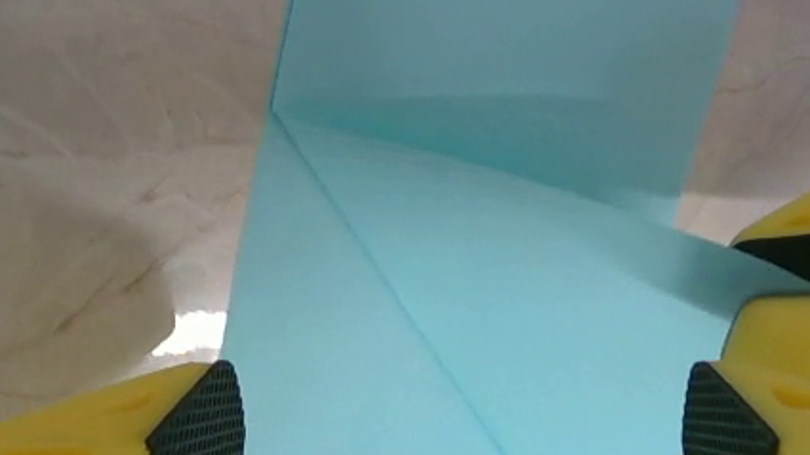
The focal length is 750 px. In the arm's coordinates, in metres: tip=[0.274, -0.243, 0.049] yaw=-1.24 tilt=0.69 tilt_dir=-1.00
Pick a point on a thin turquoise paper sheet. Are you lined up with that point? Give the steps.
Thin turquoise paper sheet: pixel (462, 343)
Spot straight below the gripper: (335, 301)
Error right in the picture ≈ 0.025 m
Error up in the picture ≈ -0.018 m
Picture right, in the arm's axes = (cos(yaw), sin(yaw)) = (cos(-1.24), sin(-1.24)) = (0.325, -0.946)
Picture up, in the arm's axes = (-sin(yaw), cos(yaw)) = (0.946, 0.325)
Move = error right · picture right + error up · picture up = 0.025 · (0.325, -0.946) + (-0.018) · (0.946, 0.325) = (-0.009, -0.030) m
Goal = tip + move = (0.274, -0.243) + (-0.009, -0.030) = (0.265, -0.273) m
Distance to move = √((-0.009)² + (-0.030)²) = 0.031 m
Lined up (within 0.02 m)? 0.031 ≥ 0.02, so no
